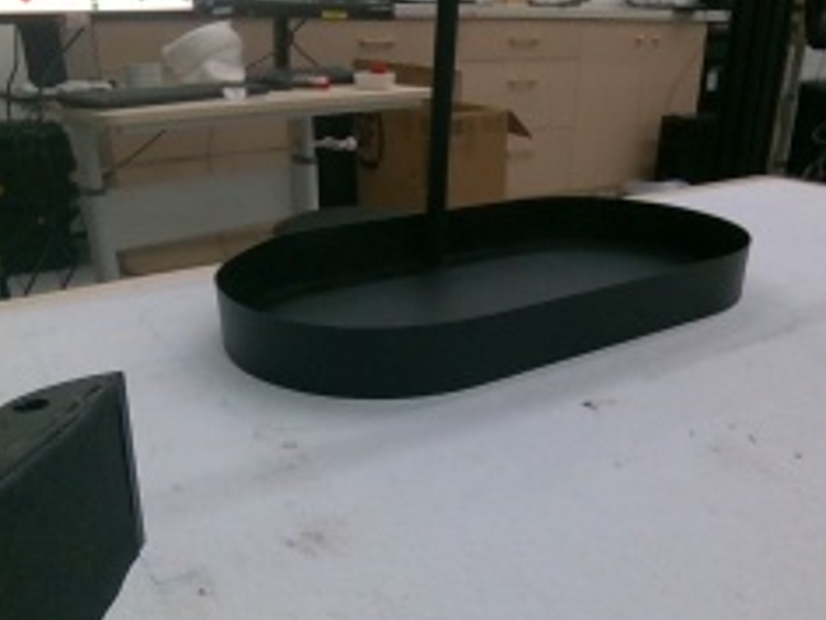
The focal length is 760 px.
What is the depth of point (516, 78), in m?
2.736
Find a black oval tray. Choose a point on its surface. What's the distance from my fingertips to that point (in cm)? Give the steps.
Where the fingertips would meet: at (488, 414), depth ~ 11.4 cm
Black oval tray: at (390, 306), depth ~ 39.1 cm
Ahead = object depth - fingertip depth = 39.1 - 11.4 = 27.7 cm
Right of the fingertips ~ -2.7 cm
Down from the fingertips ~ -3.7 cm
Total distance = sqrt(ahead**2 + right**2 + down**2) = sqrt(27.7**2 + (-2.7)**2 + (-3.7)**2) = 28.1 cm
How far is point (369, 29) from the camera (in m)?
2.220
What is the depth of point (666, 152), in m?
3.099
